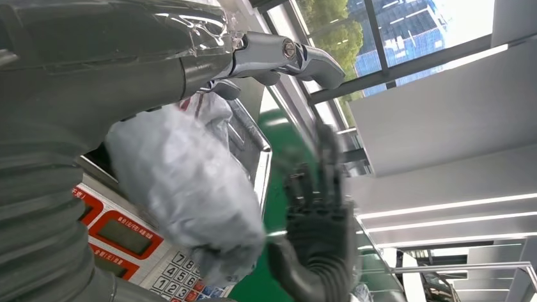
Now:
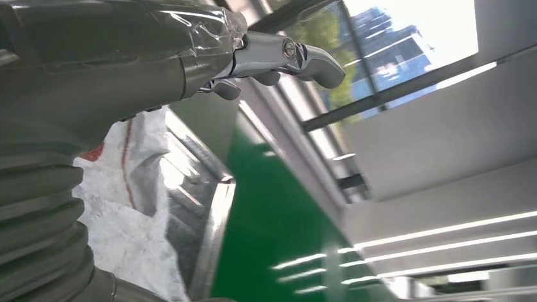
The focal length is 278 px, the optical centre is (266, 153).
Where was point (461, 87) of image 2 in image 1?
[470, 68]
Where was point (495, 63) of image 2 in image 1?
[506, 46]
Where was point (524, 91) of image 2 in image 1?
[533, 75]
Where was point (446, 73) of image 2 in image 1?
[457, 52]
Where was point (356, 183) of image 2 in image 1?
[355, 158]
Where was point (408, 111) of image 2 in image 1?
[415, 89]
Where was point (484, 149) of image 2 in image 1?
[485, 131]
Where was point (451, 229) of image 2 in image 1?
[444, 206]
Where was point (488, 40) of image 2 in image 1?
[505, 20]
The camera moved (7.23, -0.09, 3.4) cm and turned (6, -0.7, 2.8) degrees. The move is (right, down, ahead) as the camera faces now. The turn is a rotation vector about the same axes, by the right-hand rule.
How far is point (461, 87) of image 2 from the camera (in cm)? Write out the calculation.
Same point in image 1: (470, 68)
Lens distortion: small
With the camera's turn undone = (470, 68) rotated by (-6, 0.7, -2.8) degrees = (466, 89)
Parallax in x = 466 − 461 = 5 px, too small to triangulate
Depth by eye ≈ 243.0 cm
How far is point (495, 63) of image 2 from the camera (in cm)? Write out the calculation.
Same point in image 1: (506, 46)
Lens distortion: small
With the camera's turn undone = (506, 46) rotated by (-6, 0.7, -2.8) degrees = (498, 66)
Parallax in x = 498 − 495 = 3 px, too small to triangulate
Depth by eye ≈ 229.9 cm
